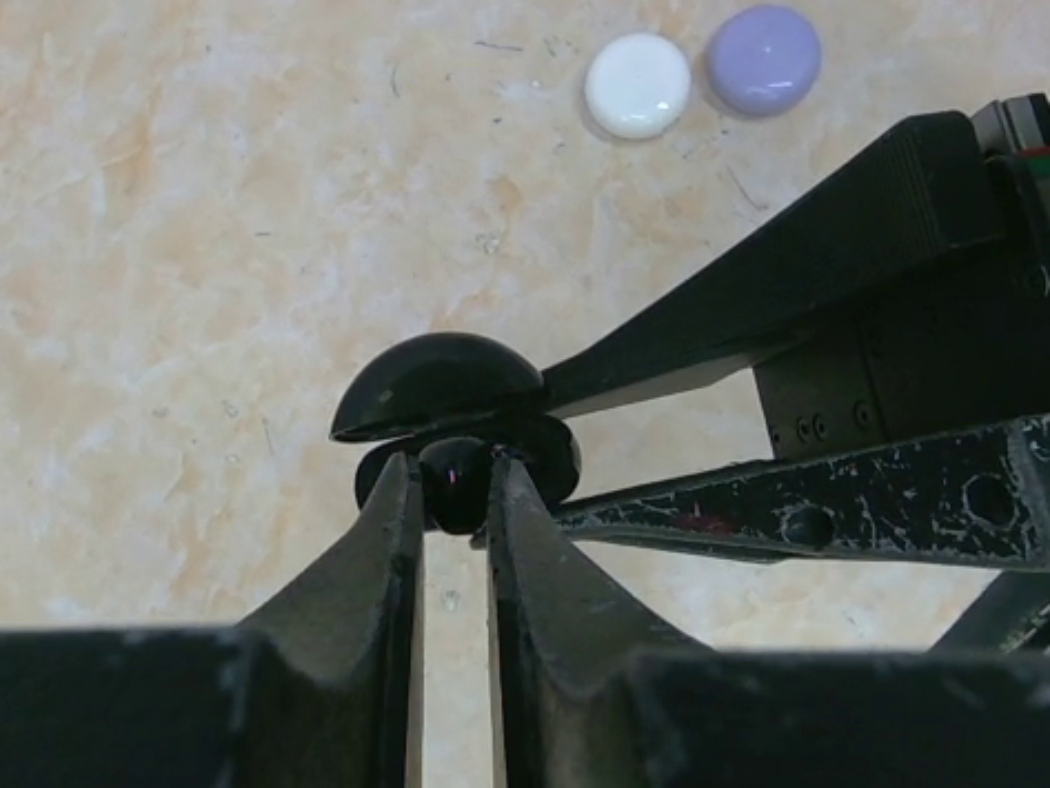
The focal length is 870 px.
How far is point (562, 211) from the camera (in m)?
0.419
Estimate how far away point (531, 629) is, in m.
0.078
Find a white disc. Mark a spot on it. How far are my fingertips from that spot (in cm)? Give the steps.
Where the fingertips would meet: pixel (463, 481), depth ≈ 14.9 cm
White disc: pixel (635, 85), depth ≈ 40.1 cm
Forward = object depth - fingertip depth = 40.1 - 14.9 = 25.2 cm
Right of the fingertips ≈ 8.2 cm
Down from the fingertips ≈ -15.1 cm
Straight-line distance = √(forward² + right² + down²) = √(25.2² + 8.2² + (-15.1)²) = 30.5 cm
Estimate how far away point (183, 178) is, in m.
0.460
